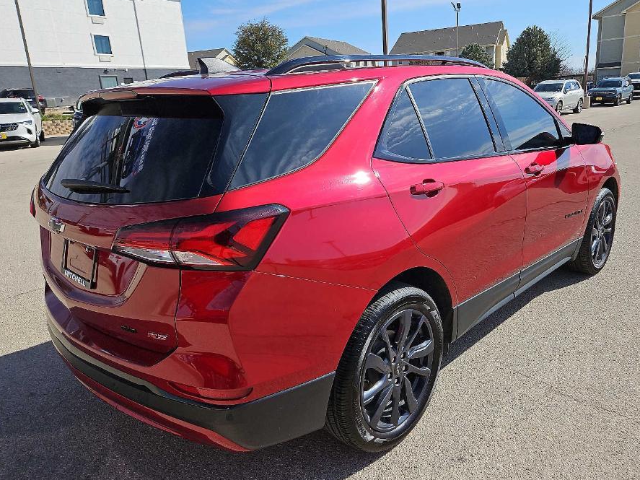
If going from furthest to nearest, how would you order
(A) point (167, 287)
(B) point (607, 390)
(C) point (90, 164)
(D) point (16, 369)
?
(D) point (16, 369)
(B) point (607, 390)
(C) point (90, 164)
(A) point (167, 287)

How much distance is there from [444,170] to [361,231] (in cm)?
74

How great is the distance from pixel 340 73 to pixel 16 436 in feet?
8.02

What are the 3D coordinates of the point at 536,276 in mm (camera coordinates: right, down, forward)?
(1502, 250, 3448)

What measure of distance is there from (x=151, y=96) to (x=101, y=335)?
3.33 feet

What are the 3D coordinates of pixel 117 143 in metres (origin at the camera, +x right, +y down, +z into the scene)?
(-0.86, -0.41, 2.17)

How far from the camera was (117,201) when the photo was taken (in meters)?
1.97

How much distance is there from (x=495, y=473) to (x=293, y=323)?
3.88 feet

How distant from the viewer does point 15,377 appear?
3.21m

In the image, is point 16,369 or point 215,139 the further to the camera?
point 16,369

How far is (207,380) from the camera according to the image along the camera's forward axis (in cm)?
183

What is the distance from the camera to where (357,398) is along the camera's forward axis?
2.19 meters

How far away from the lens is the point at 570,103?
1007 inches

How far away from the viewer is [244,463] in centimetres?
241

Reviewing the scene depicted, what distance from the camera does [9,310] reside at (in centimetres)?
417

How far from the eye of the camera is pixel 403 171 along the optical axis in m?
2.33

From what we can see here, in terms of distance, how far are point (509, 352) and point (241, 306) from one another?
6.99 feet

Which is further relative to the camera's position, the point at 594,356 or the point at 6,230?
the point at 6,230

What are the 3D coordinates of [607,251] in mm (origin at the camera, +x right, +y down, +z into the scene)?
(2605, 104, 4469)

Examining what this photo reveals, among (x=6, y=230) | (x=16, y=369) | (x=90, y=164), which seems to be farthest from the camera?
(x=6, y=230)

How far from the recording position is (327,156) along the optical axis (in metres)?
2.07

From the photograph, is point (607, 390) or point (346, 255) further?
point (607, 390)

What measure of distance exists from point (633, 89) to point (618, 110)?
1118cm
